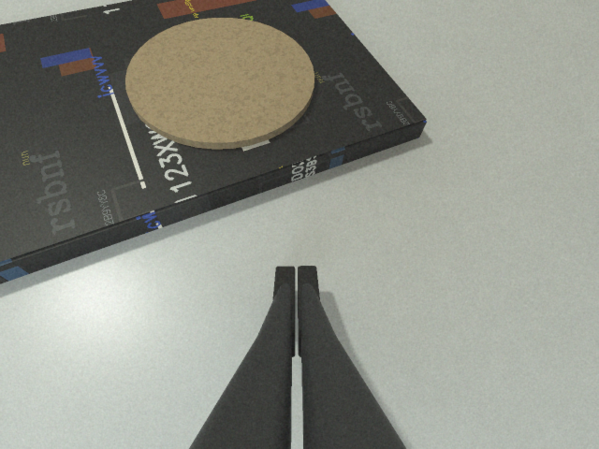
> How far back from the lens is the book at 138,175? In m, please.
~0.154 m
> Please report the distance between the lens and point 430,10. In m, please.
~0.249 m
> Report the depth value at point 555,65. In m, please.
~0.228 m
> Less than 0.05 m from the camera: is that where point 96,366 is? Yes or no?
no
